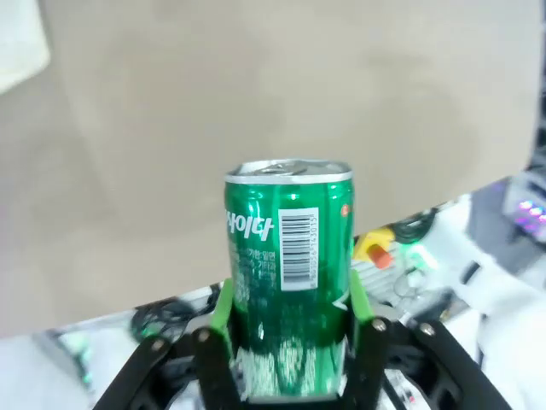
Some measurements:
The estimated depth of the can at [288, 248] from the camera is 0.103 metres.
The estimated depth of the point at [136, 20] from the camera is 0.242 metres.
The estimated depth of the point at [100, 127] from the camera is 0.282 metres.
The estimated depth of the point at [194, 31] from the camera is 0.266 metres.
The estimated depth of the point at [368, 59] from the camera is 0.330 metres.
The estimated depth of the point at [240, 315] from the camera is 0.120 metres.
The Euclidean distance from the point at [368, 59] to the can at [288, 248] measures 0.317 metres.
